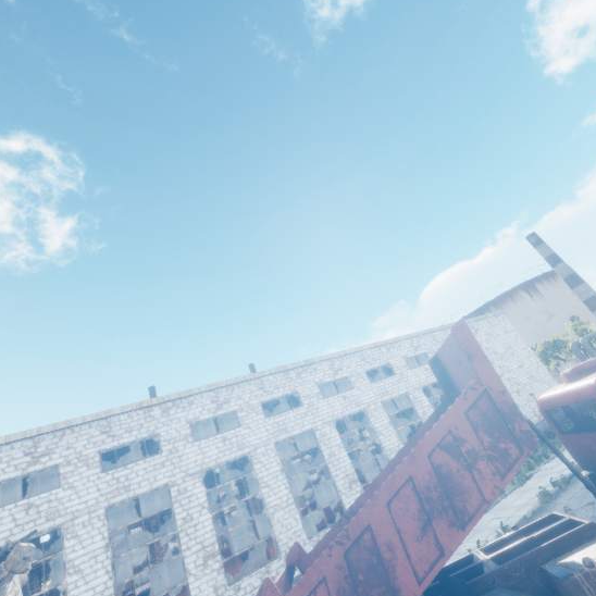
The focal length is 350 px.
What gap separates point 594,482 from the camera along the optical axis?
8132mm

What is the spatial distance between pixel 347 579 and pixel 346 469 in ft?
56.2

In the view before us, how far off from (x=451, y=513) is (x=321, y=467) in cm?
3747

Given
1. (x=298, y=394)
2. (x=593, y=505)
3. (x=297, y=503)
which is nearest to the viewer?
(x=593, y=505)

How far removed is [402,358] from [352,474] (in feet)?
35.9

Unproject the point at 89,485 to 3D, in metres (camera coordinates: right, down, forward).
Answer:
(-9.87, 8.94, 16.74)

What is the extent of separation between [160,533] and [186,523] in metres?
18.4

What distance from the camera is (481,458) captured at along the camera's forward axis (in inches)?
261

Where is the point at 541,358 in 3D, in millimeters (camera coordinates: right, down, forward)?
(38436, 9747, 56076)

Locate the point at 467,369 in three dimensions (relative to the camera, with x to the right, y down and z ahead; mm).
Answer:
(4052, 1739, 8488)

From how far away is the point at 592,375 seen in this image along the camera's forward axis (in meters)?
7.52

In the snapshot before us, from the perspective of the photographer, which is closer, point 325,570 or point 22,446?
point 325,570

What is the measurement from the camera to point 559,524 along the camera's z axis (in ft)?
23.7

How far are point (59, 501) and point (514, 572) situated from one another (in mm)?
17979

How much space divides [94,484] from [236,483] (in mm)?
21422

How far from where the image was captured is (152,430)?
753 inches

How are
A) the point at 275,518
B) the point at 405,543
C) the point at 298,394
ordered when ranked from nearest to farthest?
the point at 405,543, the point at 275,518, the point at 298,394

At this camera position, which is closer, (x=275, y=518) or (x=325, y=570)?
(x=325, y=570)

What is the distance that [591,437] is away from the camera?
25.5 feet

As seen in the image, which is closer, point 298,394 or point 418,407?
point 298,394

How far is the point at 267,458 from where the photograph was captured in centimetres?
2065

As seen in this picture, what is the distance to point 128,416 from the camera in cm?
1904

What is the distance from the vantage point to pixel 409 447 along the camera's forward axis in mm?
9575
